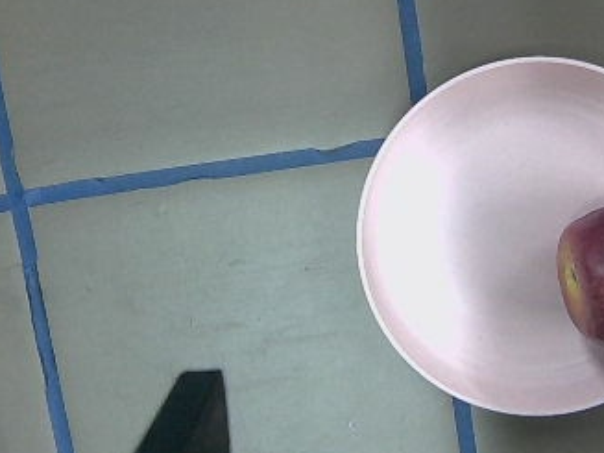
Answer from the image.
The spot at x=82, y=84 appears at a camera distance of 51 centimetres.
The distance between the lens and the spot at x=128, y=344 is 53 centimetres.
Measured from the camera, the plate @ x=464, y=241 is 49 centimetres away.
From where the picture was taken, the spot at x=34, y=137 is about 52 centimetres away.
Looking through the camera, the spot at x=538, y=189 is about 48 centimetres away.
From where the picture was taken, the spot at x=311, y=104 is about 49 centimetres away.
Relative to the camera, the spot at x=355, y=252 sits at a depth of 50 centimetres.
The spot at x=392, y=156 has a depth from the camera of 47 centimetres.
